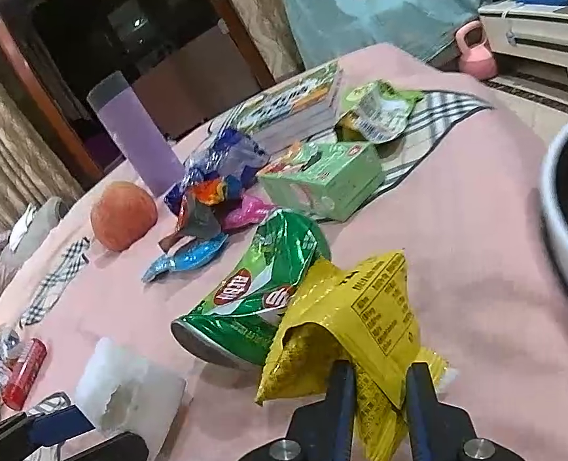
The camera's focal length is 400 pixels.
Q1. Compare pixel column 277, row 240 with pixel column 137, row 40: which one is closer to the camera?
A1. Pixel column 277, row 240.

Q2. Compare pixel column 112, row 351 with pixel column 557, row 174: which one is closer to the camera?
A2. Pixel column 557, row 174.

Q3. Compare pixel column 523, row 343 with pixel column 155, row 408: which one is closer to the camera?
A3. Pixel column 523, row 343.

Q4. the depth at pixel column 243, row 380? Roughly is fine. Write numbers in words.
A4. Twenty centimetres.

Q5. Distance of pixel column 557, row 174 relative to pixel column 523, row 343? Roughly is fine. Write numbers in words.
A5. Eight centimetres.

